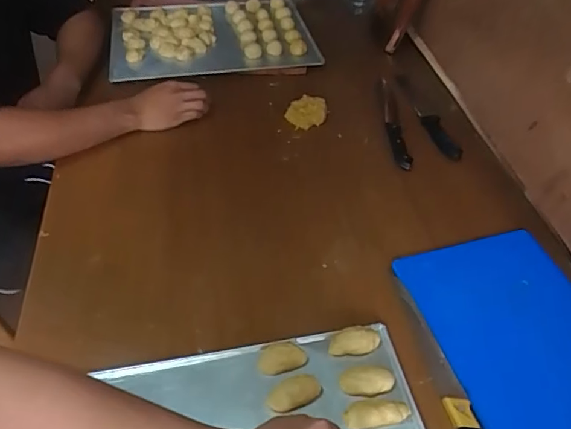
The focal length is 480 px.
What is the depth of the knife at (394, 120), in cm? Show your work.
Edge pixels: (382, 77), (408, 170)
True span across the view ≈ 18.5 cm
Span in the image = √((408 - 382)² + (170 - 77)²) = 97 px
Depth = focal length × true span / span in the image = 480 × 18.5 / 97 = 91.5 cm
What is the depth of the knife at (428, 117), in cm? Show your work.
Edge pixels: (398, 74), (457, 160)
True span across the view ≈ 20.4 cm
Span in the image = √((457 - 398)² + (160 - 74)²) = 104 px
Depth = focal length × true span / span in the image = 480 × 20.4 / 104 = 94.2 cm
